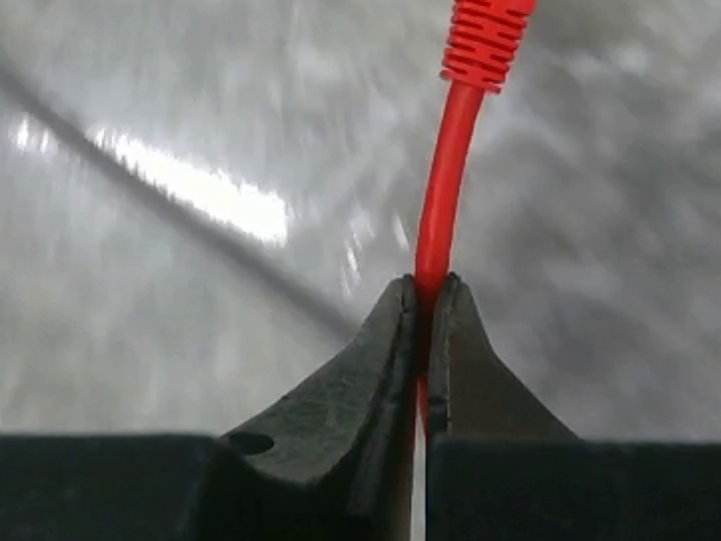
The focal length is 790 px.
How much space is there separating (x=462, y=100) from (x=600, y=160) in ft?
0.186

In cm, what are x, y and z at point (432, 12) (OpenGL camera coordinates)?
(1.6, 5.7, -16.9)

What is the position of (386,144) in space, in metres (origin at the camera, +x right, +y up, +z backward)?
(0.006, 0.029, -0.179)

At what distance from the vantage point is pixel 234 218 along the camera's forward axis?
0.617 feet

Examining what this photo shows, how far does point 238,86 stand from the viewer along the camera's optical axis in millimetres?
178

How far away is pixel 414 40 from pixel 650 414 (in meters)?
0.108

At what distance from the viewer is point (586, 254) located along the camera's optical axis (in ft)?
0.596

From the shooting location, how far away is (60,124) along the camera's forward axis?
0.608ft

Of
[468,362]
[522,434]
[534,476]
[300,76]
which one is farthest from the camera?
[300,76]

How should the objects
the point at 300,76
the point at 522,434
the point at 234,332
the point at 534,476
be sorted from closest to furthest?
the point at 534,476
the point at 522,434
the point at 300,76
the point at 234,332

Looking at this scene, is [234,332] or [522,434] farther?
[234,332]

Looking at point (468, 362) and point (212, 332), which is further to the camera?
point (212, 332)

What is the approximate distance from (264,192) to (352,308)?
3.5 centimetres

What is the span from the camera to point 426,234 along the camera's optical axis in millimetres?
138

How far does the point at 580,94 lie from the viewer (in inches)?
6.72

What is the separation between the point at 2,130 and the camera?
7.38 inches

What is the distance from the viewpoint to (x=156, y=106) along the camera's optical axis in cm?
18.2

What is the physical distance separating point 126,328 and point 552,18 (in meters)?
0.124

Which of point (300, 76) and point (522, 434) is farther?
point (300, 76)

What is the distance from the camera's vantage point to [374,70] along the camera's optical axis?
17.4 centimetres

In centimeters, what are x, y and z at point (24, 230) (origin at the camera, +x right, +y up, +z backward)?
(-7.8, 1.0, -19.4)

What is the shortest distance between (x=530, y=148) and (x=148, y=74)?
88 mm
